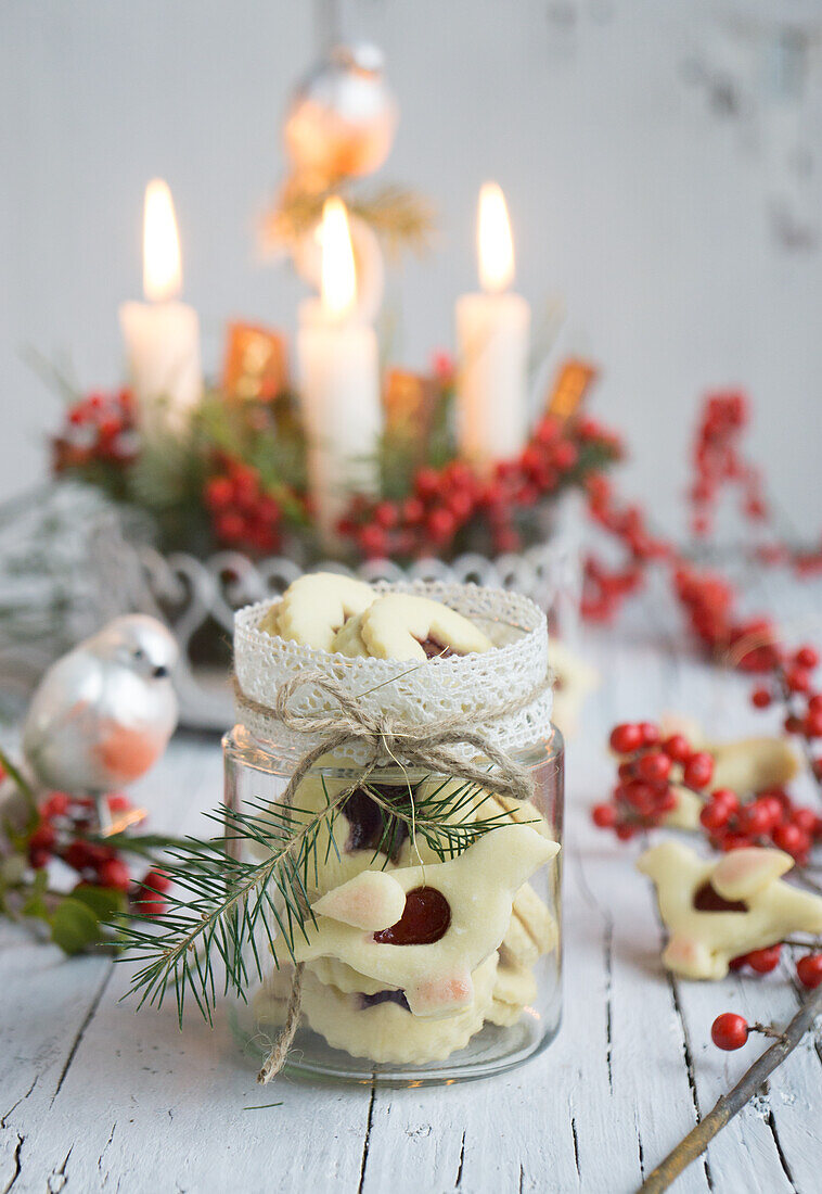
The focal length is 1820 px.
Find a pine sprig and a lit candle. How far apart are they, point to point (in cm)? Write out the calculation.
Pine sprig: at (272, 887), depth ≈ 45.1 cm
Lit candle: at (337, 381), depth ≈ 69.3 cm
Difference in the image plane ≈ 15.4 cm
Depth difference = 69.3 - 45.1 = 24.2 cm
Distance = √(difference in the image plane² + depth difference²) = √(15.4² + 24.2²) = 28.7 cm
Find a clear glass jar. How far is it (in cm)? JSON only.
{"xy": [381, 1012], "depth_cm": 43.7}
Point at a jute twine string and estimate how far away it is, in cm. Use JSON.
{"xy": [384, 747], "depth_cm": 42.8}
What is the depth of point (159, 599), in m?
0.73
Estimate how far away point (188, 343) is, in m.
0.72
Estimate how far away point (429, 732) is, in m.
0.43
